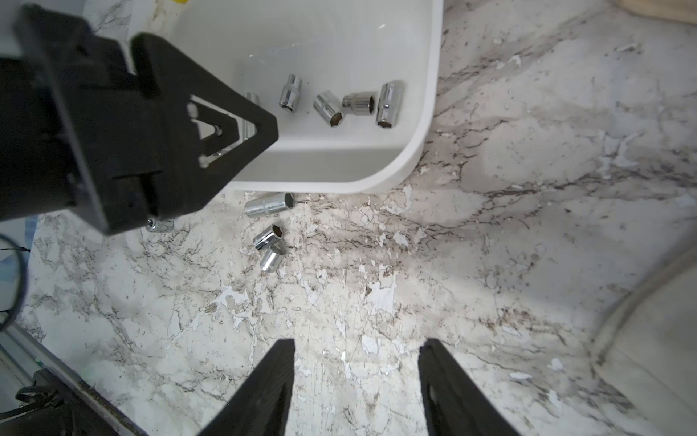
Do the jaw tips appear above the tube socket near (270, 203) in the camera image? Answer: no
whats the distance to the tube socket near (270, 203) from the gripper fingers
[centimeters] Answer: 16.5 cm
